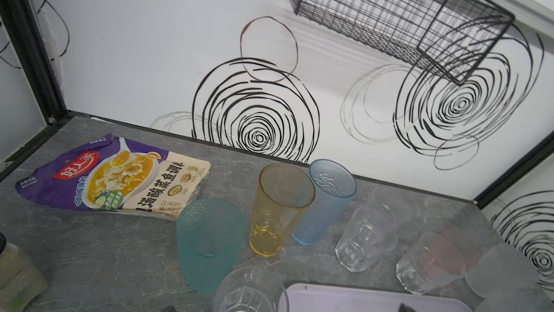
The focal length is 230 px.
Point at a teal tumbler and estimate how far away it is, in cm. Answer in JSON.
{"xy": [211, 227], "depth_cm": 28.1}
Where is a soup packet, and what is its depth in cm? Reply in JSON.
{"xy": [116, 175], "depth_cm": 39.1}
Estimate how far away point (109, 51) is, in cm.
46.3
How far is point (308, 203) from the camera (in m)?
0.313
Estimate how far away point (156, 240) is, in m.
0.360
